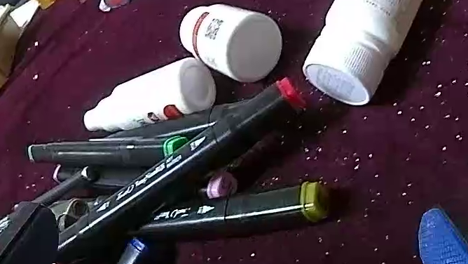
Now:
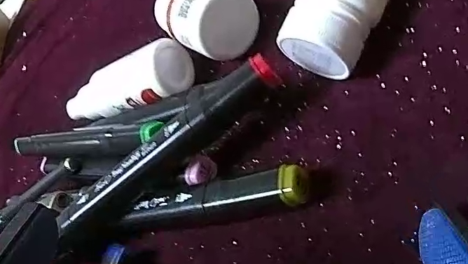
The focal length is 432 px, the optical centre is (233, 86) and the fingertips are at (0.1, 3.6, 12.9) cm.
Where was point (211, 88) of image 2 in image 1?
[236, 108]
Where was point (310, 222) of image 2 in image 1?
[327, 237]
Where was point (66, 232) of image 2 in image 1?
[83, 239]
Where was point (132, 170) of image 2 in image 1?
[155, 181]
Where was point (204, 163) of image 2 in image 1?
[225, 179]
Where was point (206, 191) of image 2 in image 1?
[228, 204]
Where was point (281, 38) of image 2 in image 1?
[307, 64]
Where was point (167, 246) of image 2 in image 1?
[184, 256]
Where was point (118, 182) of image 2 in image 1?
[139, 192]
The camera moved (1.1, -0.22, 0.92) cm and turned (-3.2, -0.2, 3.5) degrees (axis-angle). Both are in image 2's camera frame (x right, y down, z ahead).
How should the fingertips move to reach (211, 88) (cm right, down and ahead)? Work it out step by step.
In image 1: (236, 108)
Lens distortion: small
Corrected for the turn = (236, 108) rotated by (3.2, 0.2, -3.5) degrees = (238, 84)
Parallax in x = 238 − 211 = 27 px
Pixels from centre = 238 − 233 = 5 px
Depth = (focal length × move right − pixels from centre × move ahead) / parallax = (432 × 1.1 − 5 × 0.92) / 27 = (475.2 − 4.6) / 27 = 470.6 / 27 = 17.4 cm
Right of the camera = (x − centre x) × depth / focal length = (211 − 233) × 17.4 / 432 = -0.9 cm
Down from the camera = (y − centre y) × depth / focal length = (88 − 86) × 17.4 / 432 = 0.1 cm
Offset = (right, down, depth) − fingertips = (-0.9, 0.1, 17.4) − (0.1, 3.6, 12.9) = (-1.0, -3.5, 4.5) cm
Would the fingertips close on that exact spot? no
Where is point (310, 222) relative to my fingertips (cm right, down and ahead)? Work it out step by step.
In image 1: (327, 237)
Lens distortion: too large to triangulate
Depth by eye ≈ 14.0 cm
Right of the camera ≈ 2.6 cm
Down from the camera ≈ 4.6 cm
Offset = (right, down, depth) − fingertips = (2.6, 4.6, 14.0) − (0.1, 3.6, 12.9) = (2.5, 1.0, 1.1) cm
Would the fingertips close on that exact spot? maybe
